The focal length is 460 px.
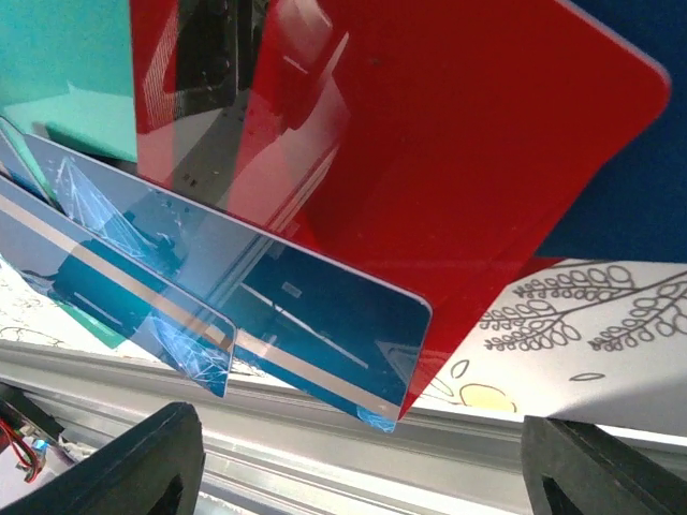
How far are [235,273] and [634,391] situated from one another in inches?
2.73

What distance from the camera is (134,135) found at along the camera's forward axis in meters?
0.076

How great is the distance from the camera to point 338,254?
0.233 ft

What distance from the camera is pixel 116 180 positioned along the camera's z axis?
0.287ft

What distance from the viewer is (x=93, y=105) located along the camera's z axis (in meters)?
0.076

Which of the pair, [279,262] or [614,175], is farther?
[279,262]

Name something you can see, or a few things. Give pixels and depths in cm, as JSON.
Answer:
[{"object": "blue card", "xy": [331, 322], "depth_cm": 8.5}, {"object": "red card", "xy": [438, 140], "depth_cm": 5.1}, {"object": "aluminium rail", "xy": [331, 451], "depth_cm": 14.1}]

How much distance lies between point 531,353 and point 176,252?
0.070m

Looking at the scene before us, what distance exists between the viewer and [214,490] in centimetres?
23.3

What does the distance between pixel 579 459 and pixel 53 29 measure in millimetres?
104

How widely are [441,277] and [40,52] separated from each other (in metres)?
0.072

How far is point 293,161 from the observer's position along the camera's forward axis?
63mm

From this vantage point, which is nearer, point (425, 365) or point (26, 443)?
point (425, 365)

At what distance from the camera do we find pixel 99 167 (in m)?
0.087

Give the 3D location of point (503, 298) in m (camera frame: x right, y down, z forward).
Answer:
(0.023, 0.006, 0.065)

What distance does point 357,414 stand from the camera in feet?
0.351

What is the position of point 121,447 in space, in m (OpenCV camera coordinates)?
(-0.035, 0.030, 0.073)

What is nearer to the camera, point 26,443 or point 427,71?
point 427,71
